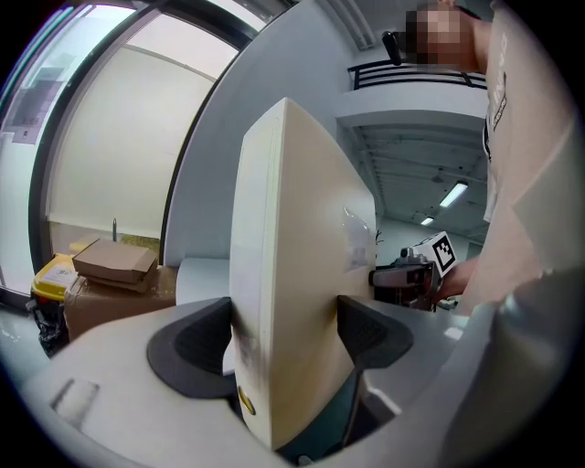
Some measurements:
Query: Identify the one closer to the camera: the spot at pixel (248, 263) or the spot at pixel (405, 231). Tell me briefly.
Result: Closer: the spot at pixel (248, 263)
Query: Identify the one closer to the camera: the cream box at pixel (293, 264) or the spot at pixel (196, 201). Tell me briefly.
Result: Closer: the cream box at pixel (293, 264)
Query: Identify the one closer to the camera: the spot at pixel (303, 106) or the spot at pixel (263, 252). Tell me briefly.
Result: Closer: the spot at pixel (263, 252)
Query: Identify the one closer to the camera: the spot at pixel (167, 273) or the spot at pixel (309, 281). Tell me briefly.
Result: Closer: the spot at pixel (309, 281)
